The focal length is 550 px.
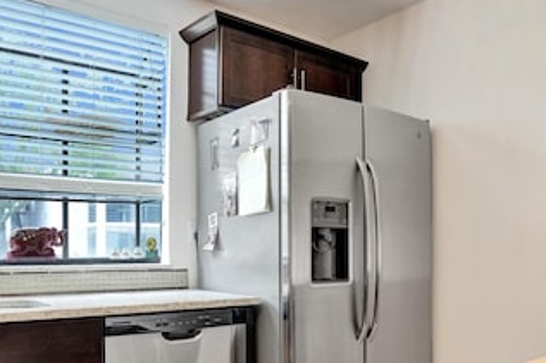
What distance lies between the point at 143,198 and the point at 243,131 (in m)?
0.74

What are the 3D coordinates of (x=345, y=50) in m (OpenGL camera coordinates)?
(0.50, 0.87, -3.81)

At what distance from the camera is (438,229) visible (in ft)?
9.89

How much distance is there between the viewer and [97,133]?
2962mm

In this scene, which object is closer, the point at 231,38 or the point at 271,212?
the point at 271,212

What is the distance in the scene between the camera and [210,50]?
3.08 metres

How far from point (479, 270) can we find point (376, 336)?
66 centimetres

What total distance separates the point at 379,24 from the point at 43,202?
223 cm

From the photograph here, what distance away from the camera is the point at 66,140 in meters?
2.88

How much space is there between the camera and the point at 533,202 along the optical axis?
2599mm

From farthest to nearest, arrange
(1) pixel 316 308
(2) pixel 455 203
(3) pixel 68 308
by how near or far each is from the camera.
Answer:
(2) pixel 455 203 > (1) pixel 316 308 > (3) pixel 68 308

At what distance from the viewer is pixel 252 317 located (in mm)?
2559

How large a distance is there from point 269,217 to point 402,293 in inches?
33.6

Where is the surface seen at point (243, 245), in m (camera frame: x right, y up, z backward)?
(-0.14, -0.32, -2.71)

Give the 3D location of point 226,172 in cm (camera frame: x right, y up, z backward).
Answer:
(-23, 3, -289)

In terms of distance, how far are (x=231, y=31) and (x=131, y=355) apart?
175cm

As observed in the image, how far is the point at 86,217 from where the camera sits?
9.68ft

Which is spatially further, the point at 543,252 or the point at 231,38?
the point at 231,38

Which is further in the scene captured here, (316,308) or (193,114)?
(193,114)

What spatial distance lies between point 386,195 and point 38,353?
68.5 inches

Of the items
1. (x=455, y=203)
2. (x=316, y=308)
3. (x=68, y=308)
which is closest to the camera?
(x=68, y=308)

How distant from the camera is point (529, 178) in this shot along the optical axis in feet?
8.63

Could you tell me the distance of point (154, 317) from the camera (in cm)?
225
